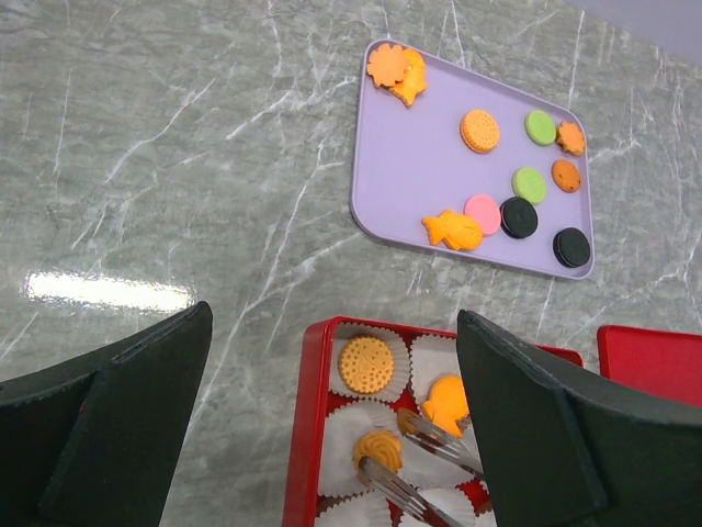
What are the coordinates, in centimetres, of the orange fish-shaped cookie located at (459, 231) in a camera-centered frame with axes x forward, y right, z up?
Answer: (42.3, 10.8, 3.5)
